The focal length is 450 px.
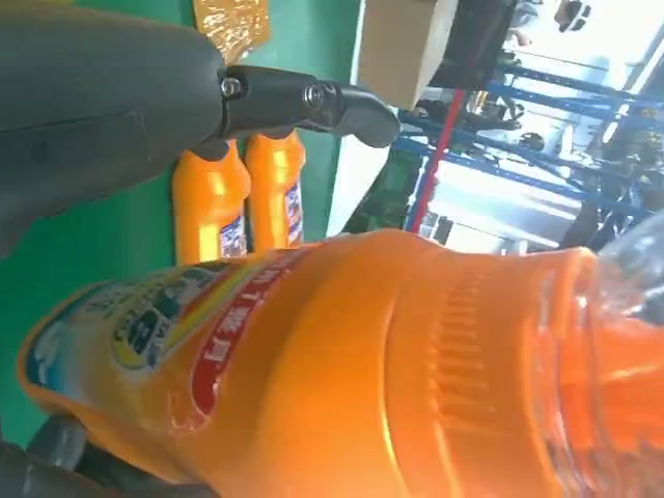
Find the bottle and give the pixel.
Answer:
(350, 363)

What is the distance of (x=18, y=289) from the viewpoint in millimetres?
301

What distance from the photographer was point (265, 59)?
52.9cm

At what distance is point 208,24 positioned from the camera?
400 millimetres

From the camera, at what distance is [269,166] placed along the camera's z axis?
21.19 inches
